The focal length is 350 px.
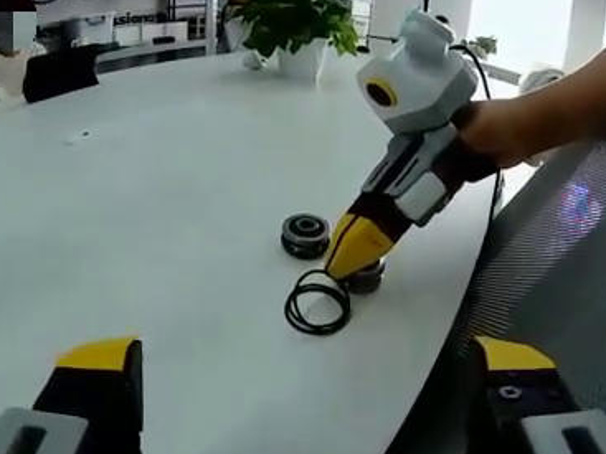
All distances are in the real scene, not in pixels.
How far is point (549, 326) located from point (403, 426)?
134mm

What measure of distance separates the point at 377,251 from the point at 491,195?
0.284m

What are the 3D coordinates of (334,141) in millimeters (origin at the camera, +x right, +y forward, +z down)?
(49, 535, -134)

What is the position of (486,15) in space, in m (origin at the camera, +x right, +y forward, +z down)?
(2.888, 4.181, -3.242)

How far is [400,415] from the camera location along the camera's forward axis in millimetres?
182

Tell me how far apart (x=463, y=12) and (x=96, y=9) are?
16.832 ft

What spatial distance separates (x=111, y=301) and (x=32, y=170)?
1.013 ft

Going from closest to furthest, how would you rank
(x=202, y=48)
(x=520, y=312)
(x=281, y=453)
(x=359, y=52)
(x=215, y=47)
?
1. (x=281, y=453)
2. (x=520, y=312)
3. (x=359, y=52)
4. (x=215, y=47)
5. (x=202, y=48)

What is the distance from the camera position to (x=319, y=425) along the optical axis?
177 mm

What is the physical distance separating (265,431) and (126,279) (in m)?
0.162

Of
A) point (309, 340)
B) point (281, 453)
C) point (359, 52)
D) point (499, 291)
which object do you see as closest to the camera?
point (281, 453)

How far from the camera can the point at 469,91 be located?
0.703ft

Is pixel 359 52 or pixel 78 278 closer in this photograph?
pixel 78 278

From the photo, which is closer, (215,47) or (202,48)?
(215,47)

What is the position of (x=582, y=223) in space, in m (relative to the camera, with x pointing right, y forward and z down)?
(0.235, 0.227, 0.005)

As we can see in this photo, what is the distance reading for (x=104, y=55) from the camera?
1.746 m

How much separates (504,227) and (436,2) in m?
5.848

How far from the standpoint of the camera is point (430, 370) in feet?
0.686

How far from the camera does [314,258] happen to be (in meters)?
0.297

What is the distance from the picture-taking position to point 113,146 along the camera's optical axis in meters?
0.462

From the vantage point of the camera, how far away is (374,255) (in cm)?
23.3

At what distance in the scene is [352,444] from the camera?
0.548 feet

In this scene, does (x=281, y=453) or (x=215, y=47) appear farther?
(x=215, y=47)
